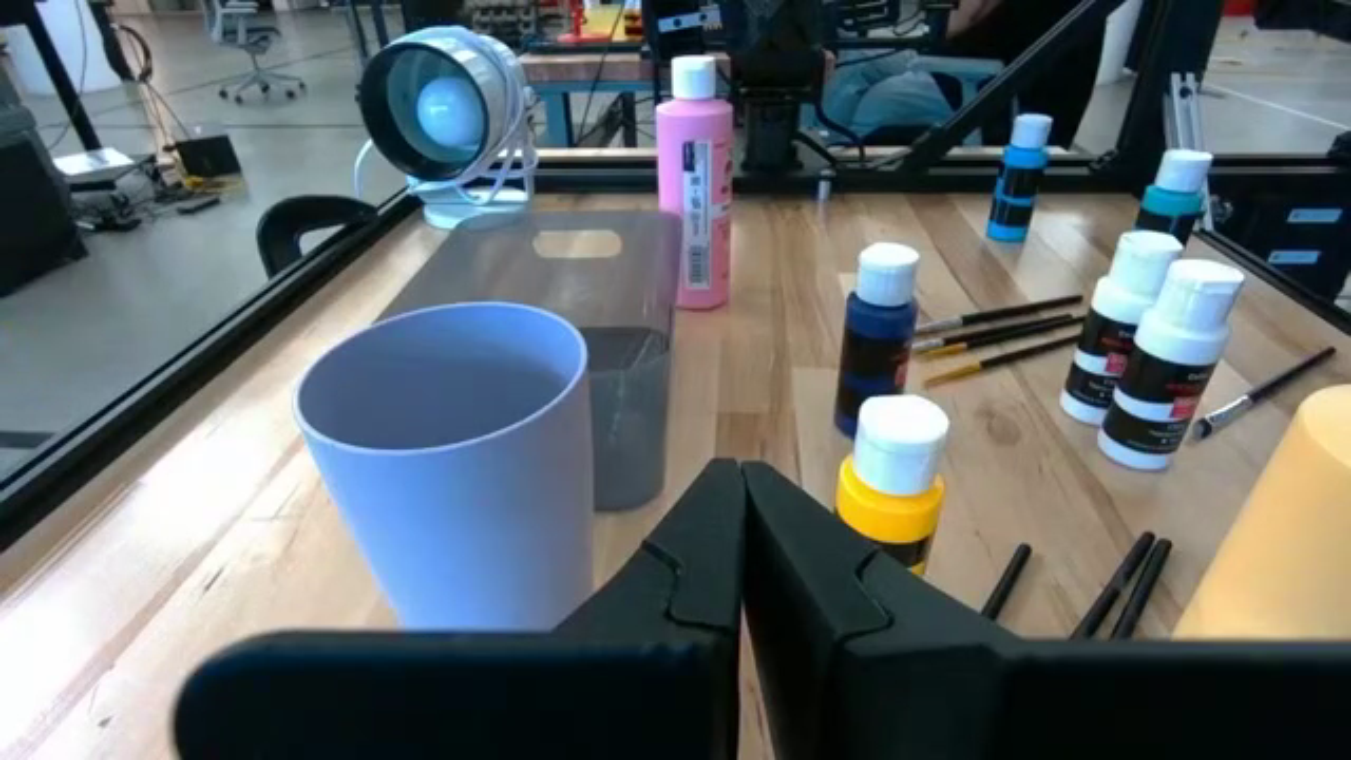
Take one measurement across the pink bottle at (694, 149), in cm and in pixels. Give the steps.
Actual size ≈ 16.5 cm
Edges: (694, 55), (694, 307)
Size in pixels = 307 - 55 = 252 px
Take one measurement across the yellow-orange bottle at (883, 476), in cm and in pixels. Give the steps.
Actual size ≈ 3.3 cm
Edges: (840, 467), (945, 491)
Size in pixels = √((945 - 840)² + (491 - 467)²) = 108 px
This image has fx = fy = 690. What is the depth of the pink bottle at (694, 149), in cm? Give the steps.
Distance from the camera = focal length × actual size / size in pixels = 690 × 16.5 / 252 = 45.2 cm
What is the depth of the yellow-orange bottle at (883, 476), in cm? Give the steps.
Distance from the camera = focal length × actual size / size in pixels = 690 × 3.3 / 108 = 21.1 cm
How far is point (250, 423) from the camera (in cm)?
39.0
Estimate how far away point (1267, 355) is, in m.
0.423
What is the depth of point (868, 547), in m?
0.074
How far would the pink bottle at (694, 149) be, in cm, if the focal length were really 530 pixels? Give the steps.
Distance from the camera = focal length × actual size / size in pixels = 530 × 16.5 / 252 = 34.7 cm
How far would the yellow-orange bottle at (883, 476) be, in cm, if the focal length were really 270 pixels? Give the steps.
Distance from the camera = focal length × actual size / size in pixels = 270 × 3.3 / 108 = 8.2 cm
